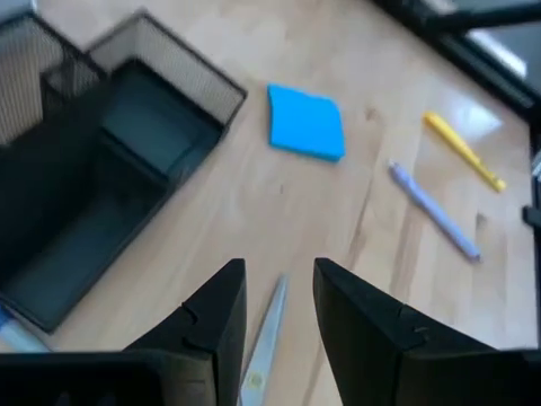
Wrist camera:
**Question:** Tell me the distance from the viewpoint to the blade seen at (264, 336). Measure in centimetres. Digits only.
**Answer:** 25.3

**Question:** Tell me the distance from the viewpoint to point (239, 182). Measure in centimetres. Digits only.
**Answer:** 30.5

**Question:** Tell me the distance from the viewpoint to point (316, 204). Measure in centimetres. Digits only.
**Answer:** 33.2

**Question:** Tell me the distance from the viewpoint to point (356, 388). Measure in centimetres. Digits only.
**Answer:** 7.5

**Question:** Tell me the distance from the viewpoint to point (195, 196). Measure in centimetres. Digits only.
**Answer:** 28.0

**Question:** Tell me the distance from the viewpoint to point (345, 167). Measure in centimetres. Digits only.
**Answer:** 37.0

